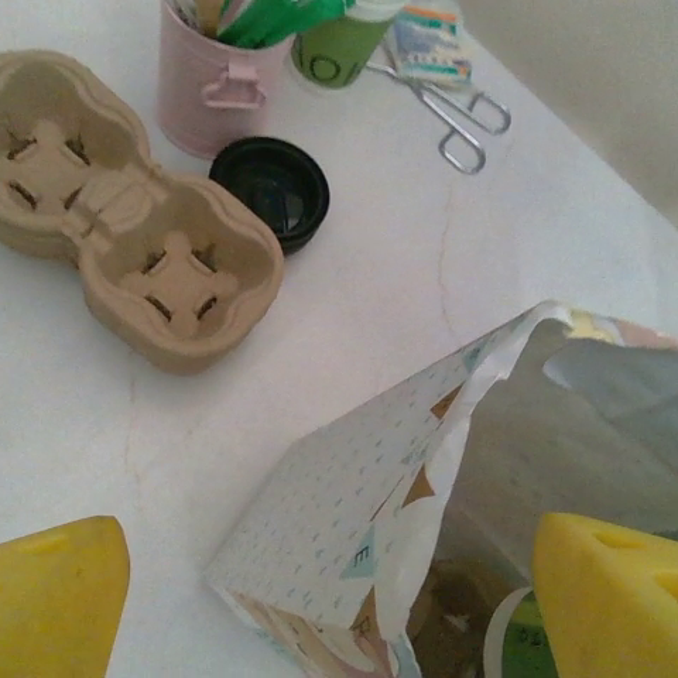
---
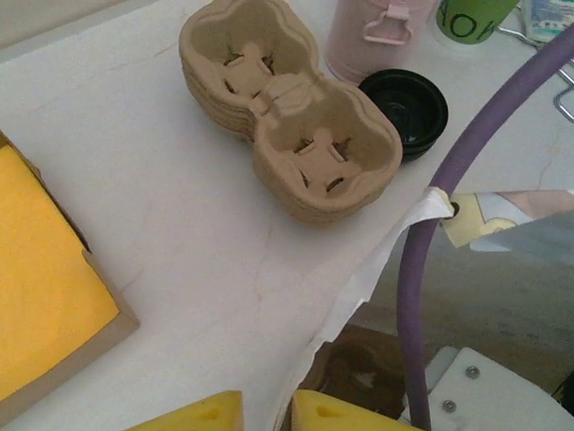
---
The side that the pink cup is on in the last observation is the right.
